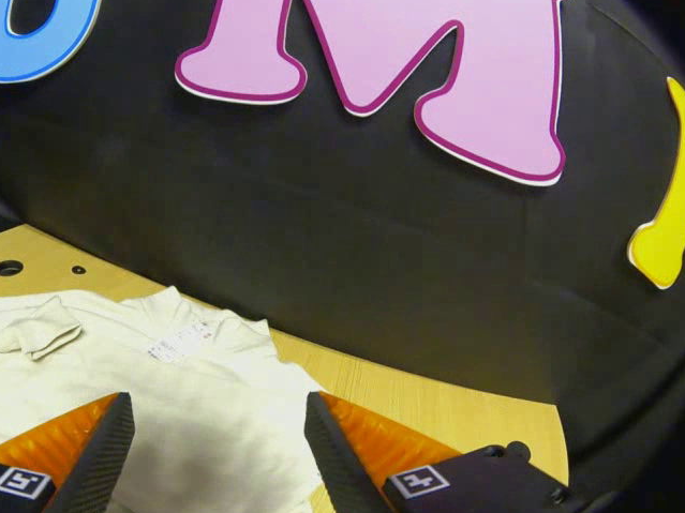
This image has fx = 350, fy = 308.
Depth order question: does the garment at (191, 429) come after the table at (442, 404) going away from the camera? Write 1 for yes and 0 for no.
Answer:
0
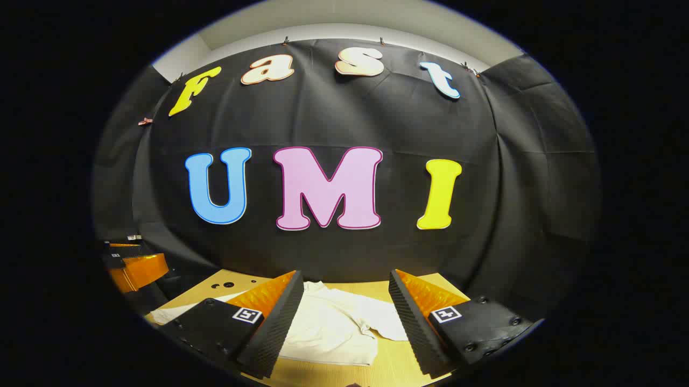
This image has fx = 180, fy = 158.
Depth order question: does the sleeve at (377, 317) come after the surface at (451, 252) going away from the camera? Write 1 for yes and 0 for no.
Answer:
0
